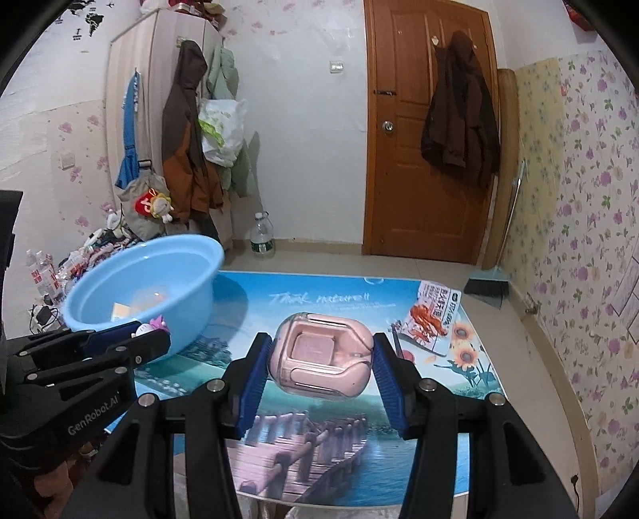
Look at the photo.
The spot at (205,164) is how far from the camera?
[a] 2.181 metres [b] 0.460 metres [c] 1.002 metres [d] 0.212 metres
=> [c]
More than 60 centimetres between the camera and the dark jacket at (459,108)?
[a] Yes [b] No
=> [a]
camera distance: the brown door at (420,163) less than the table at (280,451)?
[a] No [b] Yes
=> [a]
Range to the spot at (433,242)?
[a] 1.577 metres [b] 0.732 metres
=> [a]
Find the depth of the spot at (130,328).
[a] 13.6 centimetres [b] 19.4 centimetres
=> [a]
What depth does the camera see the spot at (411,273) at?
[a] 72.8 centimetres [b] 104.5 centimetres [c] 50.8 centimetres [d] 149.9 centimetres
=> [d]
